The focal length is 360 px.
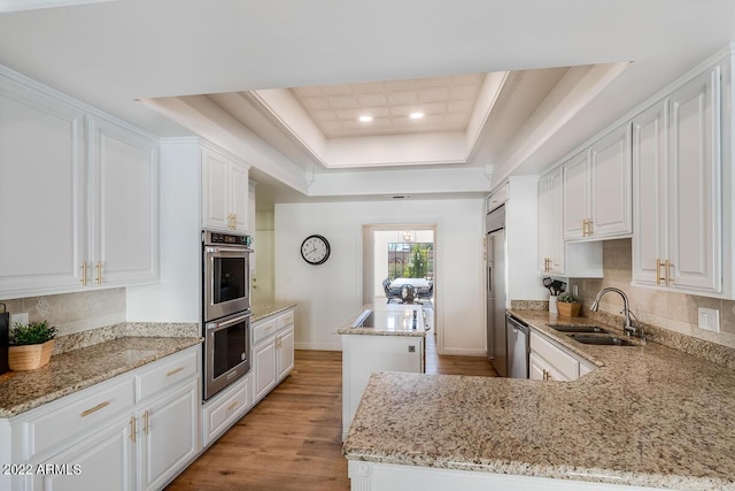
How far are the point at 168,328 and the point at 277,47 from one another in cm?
206

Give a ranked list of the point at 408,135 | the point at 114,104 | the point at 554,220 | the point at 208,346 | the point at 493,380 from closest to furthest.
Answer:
1. the point at 493,380
2. the point at 114,104
3. the point at 208,346
4. the point at 554,220
5. the point at 408,135

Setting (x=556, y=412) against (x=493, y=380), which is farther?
(x=493, y=380)

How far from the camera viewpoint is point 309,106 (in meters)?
3.42

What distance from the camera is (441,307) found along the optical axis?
523cm

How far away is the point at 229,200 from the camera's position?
2912 mm

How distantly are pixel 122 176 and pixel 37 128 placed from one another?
0.51 metres

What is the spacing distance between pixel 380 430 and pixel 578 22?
62.4 inches

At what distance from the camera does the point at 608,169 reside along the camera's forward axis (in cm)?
234

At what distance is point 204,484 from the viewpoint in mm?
2254

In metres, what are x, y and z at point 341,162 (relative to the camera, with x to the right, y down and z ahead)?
(-0.32, -1.03, 4.44)

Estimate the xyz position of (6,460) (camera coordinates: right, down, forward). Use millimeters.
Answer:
(-1386, 824, 1368)

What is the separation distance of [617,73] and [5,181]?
288cm

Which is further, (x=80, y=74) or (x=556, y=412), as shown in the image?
(x=80, y=74)

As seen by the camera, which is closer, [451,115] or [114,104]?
[114,104]

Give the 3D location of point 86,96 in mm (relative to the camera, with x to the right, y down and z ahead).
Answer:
(-1495, -795, 1897)

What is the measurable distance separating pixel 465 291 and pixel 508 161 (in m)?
2.18

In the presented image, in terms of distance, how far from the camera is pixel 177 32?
1.36 m

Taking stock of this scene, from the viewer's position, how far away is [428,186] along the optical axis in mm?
4633

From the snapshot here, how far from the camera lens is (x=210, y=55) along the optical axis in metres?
1.54

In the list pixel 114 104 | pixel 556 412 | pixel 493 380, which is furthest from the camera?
pixel 114 104

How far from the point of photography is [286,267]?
5.61 m

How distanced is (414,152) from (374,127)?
59 cm
